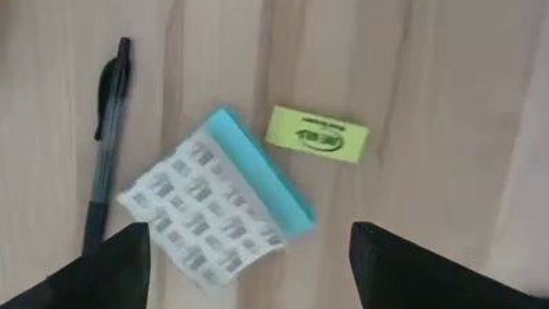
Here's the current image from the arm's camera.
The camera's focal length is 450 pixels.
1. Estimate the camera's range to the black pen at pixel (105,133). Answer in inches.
Roughly 9.2 inches.
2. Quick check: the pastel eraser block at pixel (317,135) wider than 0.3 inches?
Yes.
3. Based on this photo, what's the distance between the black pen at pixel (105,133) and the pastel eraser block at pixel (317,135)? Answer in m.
Roughly 0.110 meters.
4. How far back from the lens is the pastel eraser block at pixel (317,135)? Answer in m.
Roughly 0.230 meters.
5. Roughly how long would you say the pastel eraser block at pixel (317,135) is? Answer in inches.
Roughly 2.0 inches.
